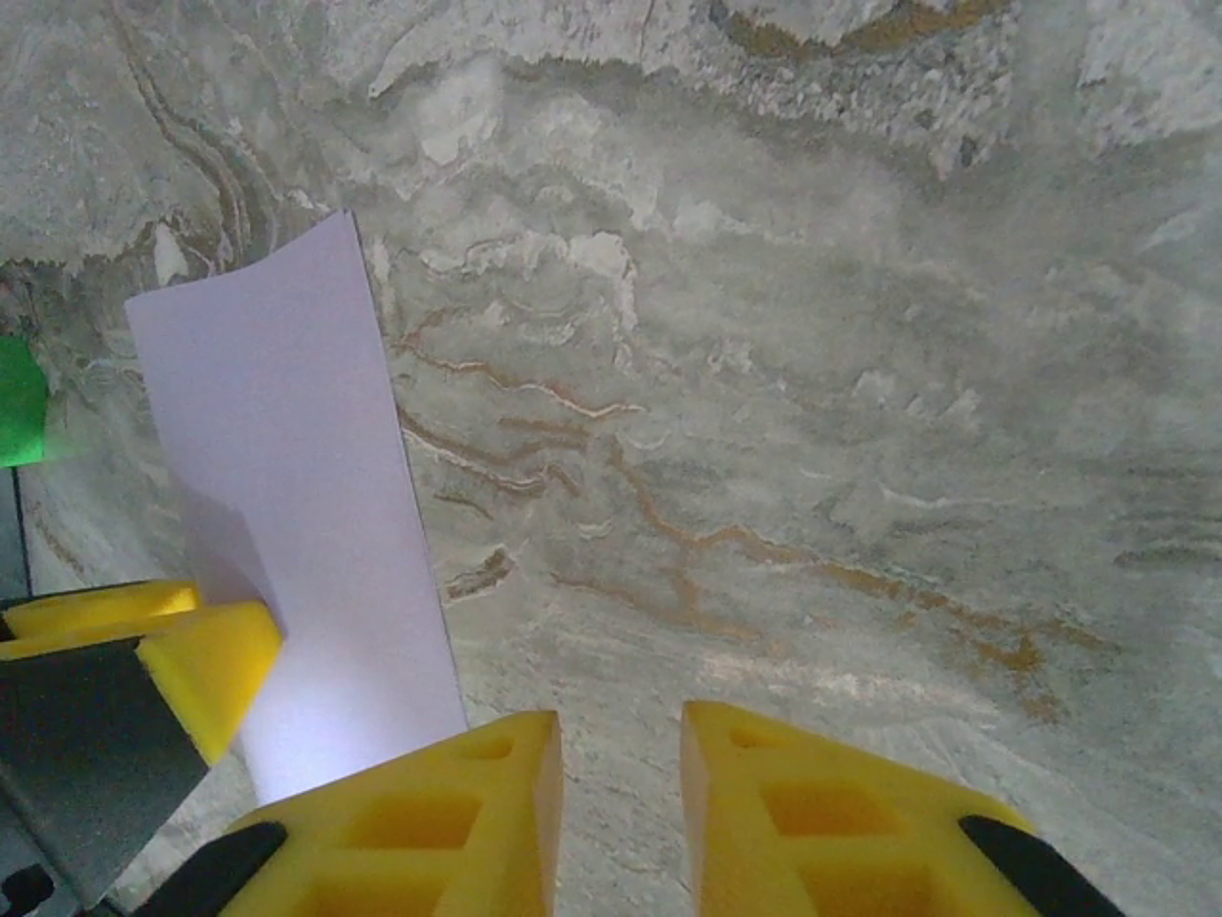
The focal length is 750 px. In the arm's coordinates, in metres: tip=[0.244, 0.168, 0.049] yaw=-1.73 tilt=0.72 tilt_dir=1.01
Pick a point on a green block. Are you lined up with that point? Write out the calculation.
Green block: pixel (23, 386)
Going straight down, the gripper lands at: (759, 645)
Gap right in the picture ≈ -0.333 m
Gap up in the picture ≈ 0.031 m
Picture right, in the arm's axes = (cos(yaw), sin(yaw)) = (cos(-1.73), sin(-1.73)) = (-0.159, -0.987)
Picture up, in the arm's axes = (-sin(yaw), cos(yaw)) = (0.987, -0.159)
Move = gap right × picture right + gap up × picture up = -0.333 × (-0.159, -0.987) + 0.031 × (0.987, -0.159) = (0.084, 0.324) m
New position = tip + move = (0.244, 0.168) + (0.084, 0.324) = (0.328, 0.492) m
Distance to move = √(0.084² + 0.324²) = 0.335 m
Lined up (within 0.02 m)? 0.335 ≥ 0.02, so no
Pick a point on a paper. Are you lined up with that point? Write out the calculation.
Paper: pixel (260, 358)
Going straight down, the gripper lands at: (759, 645)
Gap right in the picture ≈ -0.148 m
Gap up in the picture ≈ 0.044 m
Picture right, in the arm's axes = (cos(yaw), sin(yaw)) = (cos(-1.73), sin(-1.73)) = (-0.159, -0.987)
Picture up, in the arm's axes = (-sin(yaw), cos(yaw)) = (0.987, -0.159)
Move = gap right × picture right + gap up × picture up = -0.148 × (-0.159, -0.987) + 0.044 × (0.987, -0.159) = (0.067, 0.139) m
New position = tip + move = (0.244, 0.168) + (0.067, 0.139) = (0.311, 0.307) m
Distance to move = √(0.067² + 0.139²) = 0.154 m
Lined up (within 0.02 m)? 0.154 ≥ 0.02, so no
